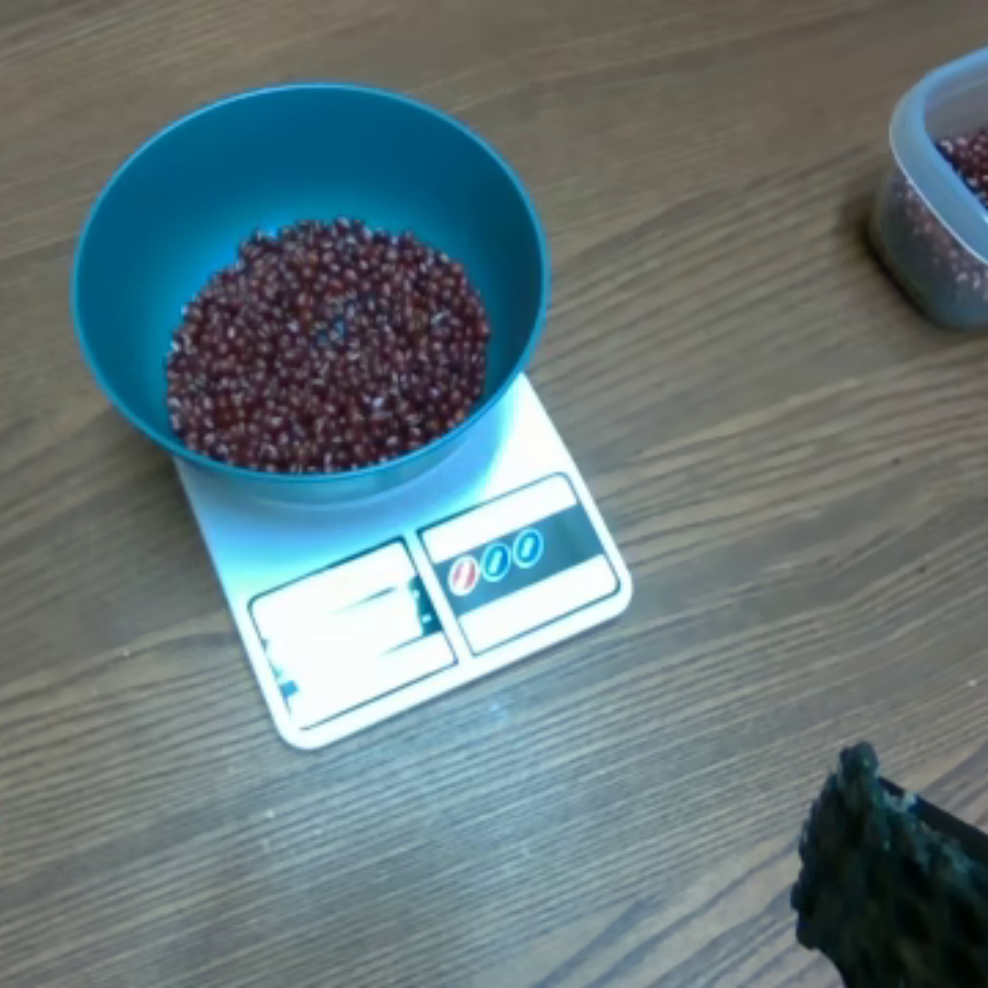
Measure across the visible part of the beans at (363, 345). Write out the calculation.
Physical span ≈ 12.9 cm
Endpoints: (171, 345), (489, 345)
Span in pixels = 489 - 171 = 318 px
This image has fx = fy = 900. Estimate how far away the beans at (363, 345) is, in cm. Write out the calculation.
Depth = focal length × physical span / span in pixels = 900 × 12.9 / 318 = 36.5 cm
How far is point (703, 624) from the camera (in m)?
0.370
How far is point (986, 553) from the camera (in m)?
0.383
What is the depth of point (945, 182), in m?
0.369
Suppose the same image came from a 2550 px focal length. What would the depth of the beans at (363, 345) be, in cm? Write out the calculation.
Depth = focal length × physical span / span in pixels = 2550 × 12.9 / 318 = 103.4 cm
